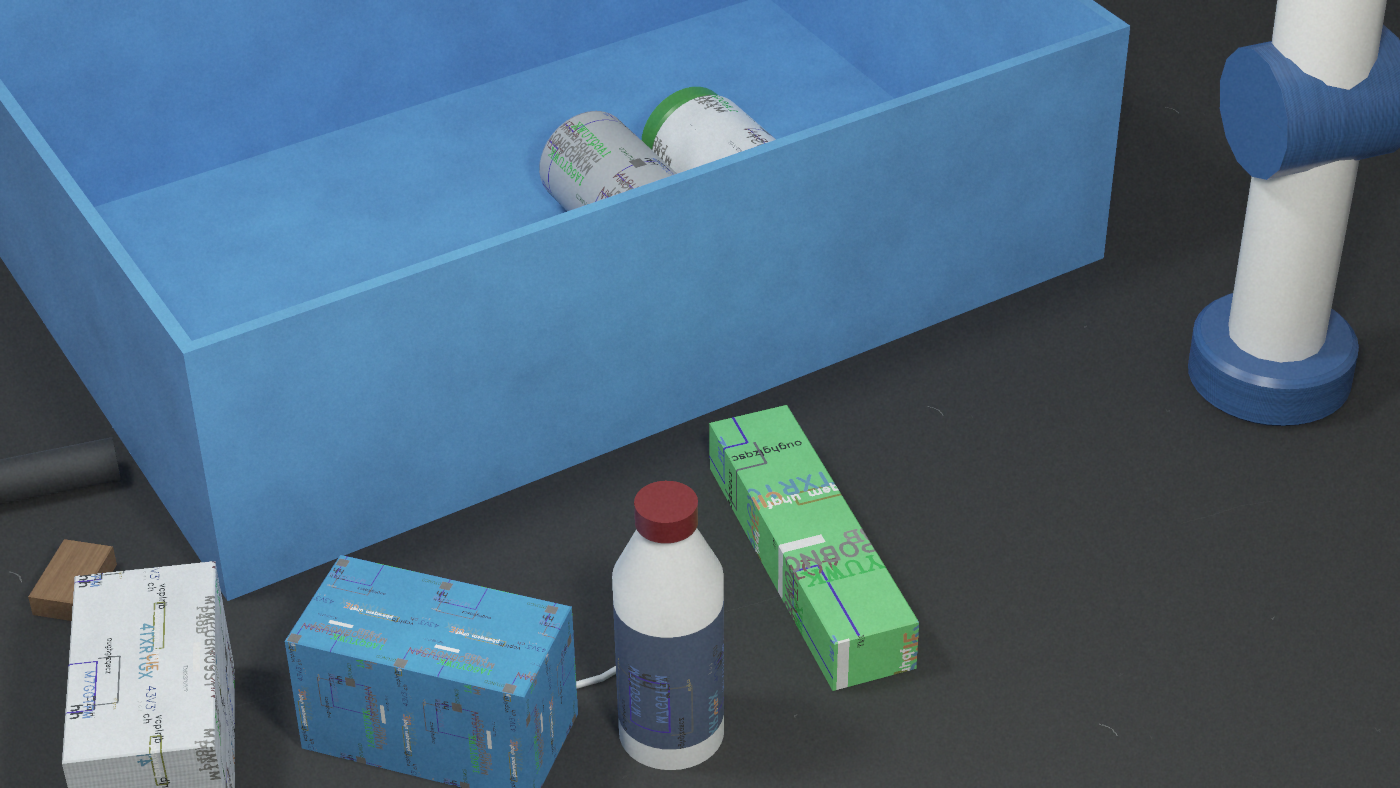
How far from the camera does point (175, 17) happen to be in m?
1.581

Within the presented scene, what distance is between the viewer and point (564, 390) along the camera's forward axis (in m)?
1.386

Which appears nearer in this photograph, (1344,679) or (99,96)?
(1344,679)

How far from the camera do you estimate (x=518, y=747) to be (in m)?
1.197

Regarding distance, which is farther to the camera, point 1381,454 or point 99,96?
point 99,96

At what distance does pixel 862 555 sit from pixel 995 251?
28.6 centimetres

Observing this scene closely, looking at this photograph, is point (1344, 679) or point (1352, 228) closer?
point (1344, 679)

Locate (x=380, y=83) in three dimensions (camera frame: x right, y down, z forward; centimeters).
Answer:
(-21.9, -21.3, 169.3)

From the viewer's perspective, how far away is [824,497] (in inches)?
52.98

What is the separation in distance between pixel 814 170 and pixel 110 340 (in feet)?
1.329

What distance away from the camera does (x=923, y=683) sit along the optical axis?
1.284 metres

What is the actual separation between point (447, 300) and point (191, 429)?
0.488 feet

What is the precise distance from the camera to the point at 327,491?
133.2cm

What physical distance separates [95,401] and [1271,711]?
70.3 cm

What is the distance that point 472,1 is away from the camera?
1697 millimetres

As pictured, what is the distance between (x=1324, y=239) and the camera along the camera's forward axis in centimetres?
138.2

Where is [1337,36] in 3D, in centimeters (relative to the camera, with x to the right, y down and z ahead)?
(33.6, -18.8, 130.0)
